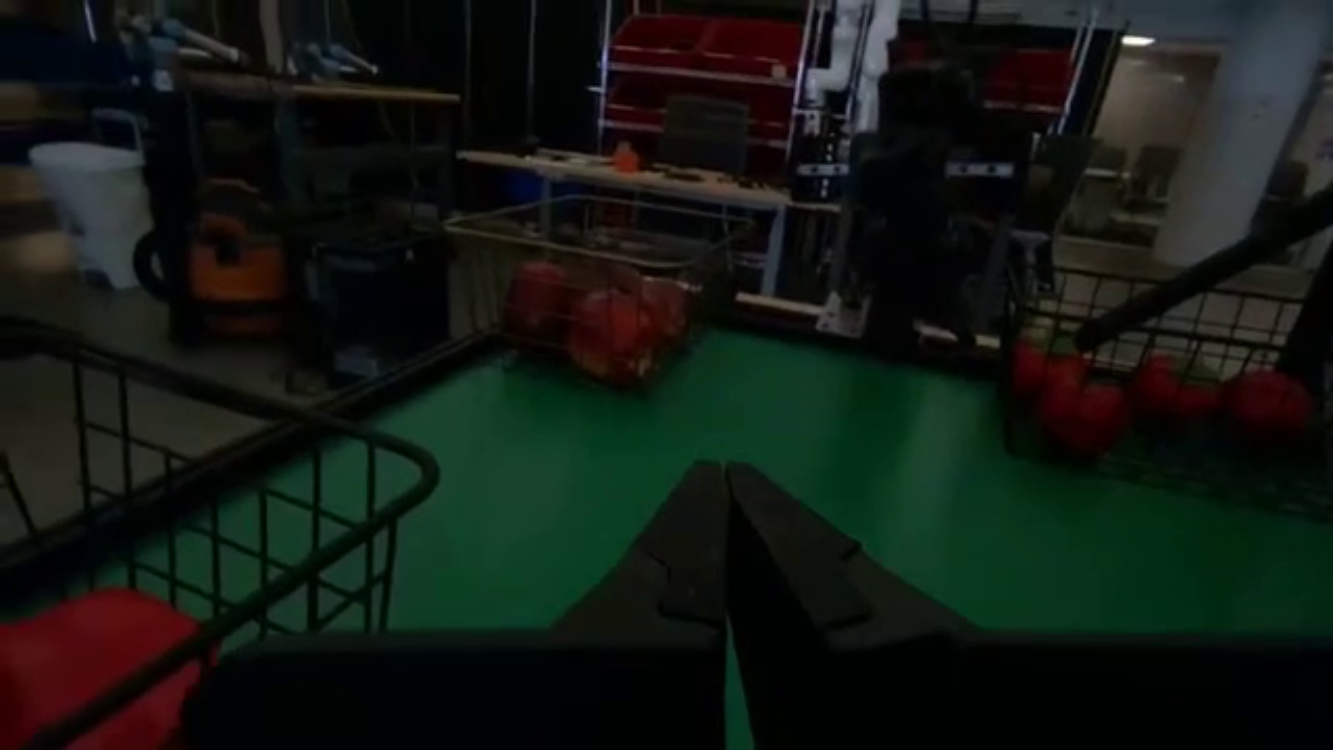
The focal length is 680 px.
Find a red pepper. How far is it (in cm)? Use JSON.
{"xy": [1173, 388], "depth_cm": 57.8}
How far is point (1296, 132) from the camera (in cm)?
376.7
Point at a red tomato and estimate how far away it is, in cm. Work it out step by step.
Position in the image: (1086, 409)
Edges: (1085, 384), (1085, 457)
Span in pixels = 457 − 384 = 73 px
Actual span ≈ 5.7 cm
Depth = focal length × actual span ÷ span in pixels = 680 × 5.7 ÷ 73 = 53.1 cm
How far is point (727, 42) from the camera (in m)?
3.82
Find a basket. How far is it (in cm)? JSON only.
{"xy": [1192, 448], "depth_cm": 57.0}
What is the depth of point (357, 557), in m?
0.35
